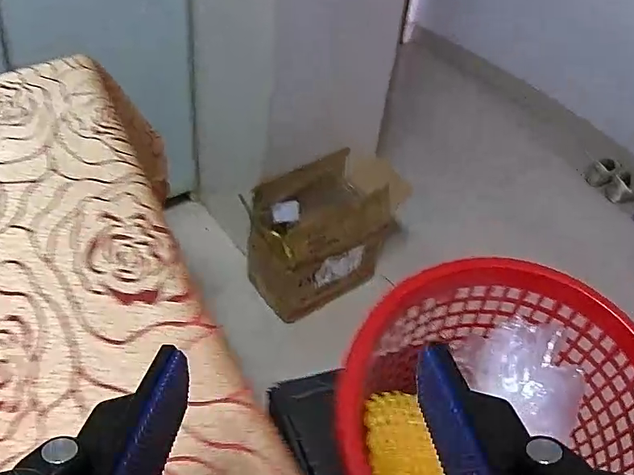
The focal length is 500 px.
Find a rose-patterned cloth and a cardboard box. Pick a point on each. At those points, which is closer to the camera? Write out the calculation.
Rose-patterned cloth: at (9, 197), depth ≈ 27.8 cm
Cardboard box: at (304, 262), depth ≈ 94.0 cm
Depths: 27.8 < 94.0
Answer: rose-patterned cloth
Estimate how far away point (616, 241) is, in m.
1.34
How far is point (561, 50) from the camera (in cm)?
163.6
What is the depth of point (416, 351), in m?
0.29
